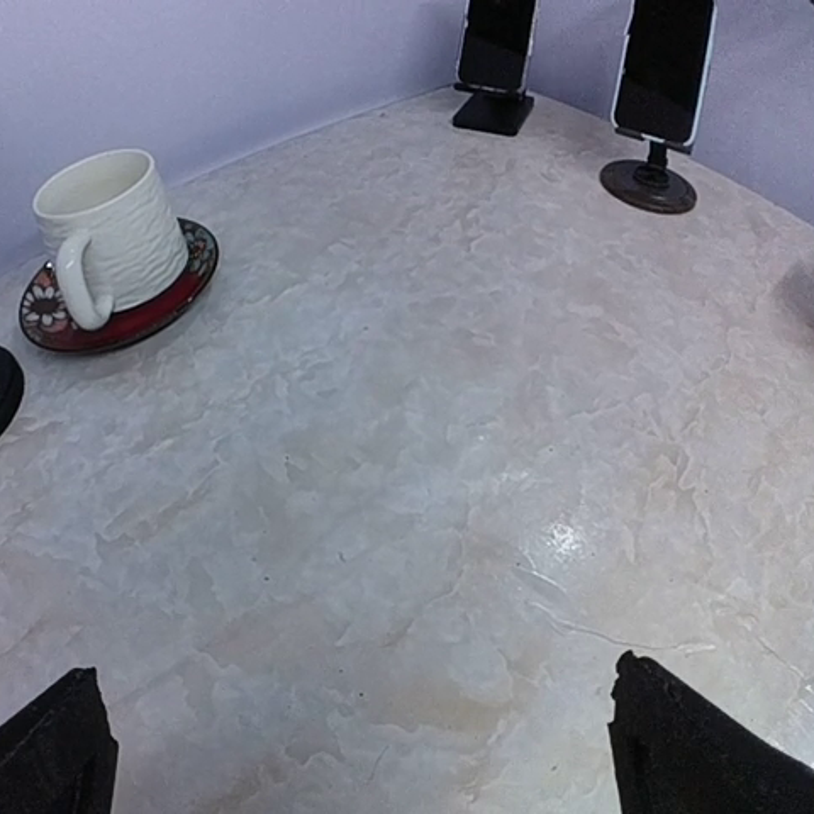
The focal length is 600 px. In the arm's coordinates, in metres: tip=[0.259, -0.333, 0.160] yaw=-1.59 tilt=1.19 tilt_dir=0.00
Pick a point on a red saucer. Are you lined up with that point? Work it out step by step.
Red saucer: pixel (48, 323)
Spot straight below the gripper: (379, 787)
Error right in the picture ≈ -0.231 m
Error up in the picture ≈ 0.291 m
Picture right, in the arm's axes = (cos(yaw), sin(yaw)) = (cos(-1.59), sin(-1.59)) = (-0.019, -1.000)
Picture up, in the arm's axes = (-sin(yaw), cos(yaw)) = (1.000, -0.019)
Move = error right · picture right + error up · picture up = -0.231 · (-0.019, -1.000) + 0.291 · (1.000, -0.019) = (0.295, 0.225) m
New position = tip + move = (0.259, -0.333) + (0.295, 0.225) = (0.554, -0.108) m
Distance to move = √(0.295² + 0.225²) = 0.371 m
Lined up (within 0.02 m)? 0.371 ≥ 0.02, so no
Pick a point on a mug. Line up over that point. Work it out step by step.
Mug: pixel (111, 233)
Spot straight below the gripper: (379, 787)
Error right in the picture ≈ -0.158 m
Error up in the picture ≈ 0.296 m
Picture right, in the arm's axes = (cos(yaw), sin(yaw)) = (cos(-1.59), sin(-1.59)) = (-0.019, -1.000)
Picture up, in the arm's axes = (-sin(yaw), cos(yaw)) = (1.000, -0.019)
Move = error right · picture right + error up · picture up = -0.158 · (-0.019, -1.000) + 0.296 · (1.000, -0.019) = (0.299, 0.152) m
New position = tip + move = (0.259, -0.333) + (0.299, 0.152) = (0.558, -0.181) m
Distance to move = √(0.299² + 0.152²) = 0.335 m
Already lined up (within 0.02 m)? 0.335 ≥ 0.02, so no
